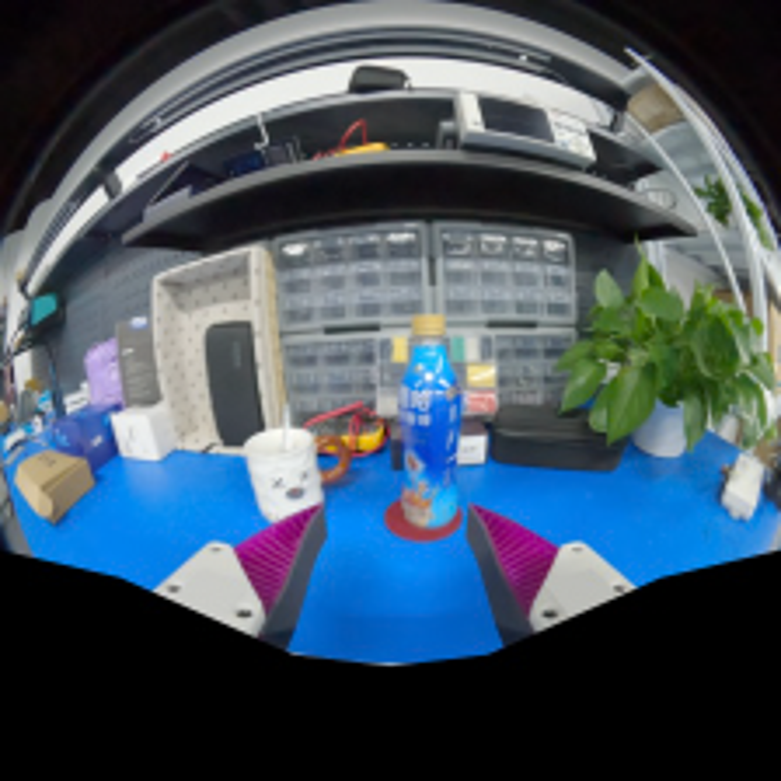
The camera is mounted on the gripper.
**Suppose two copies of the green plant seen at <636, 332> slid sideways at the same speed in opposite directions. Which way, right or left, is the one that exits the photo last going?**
left

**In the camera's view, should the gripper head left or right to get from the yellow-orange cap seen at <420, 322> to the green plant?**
right

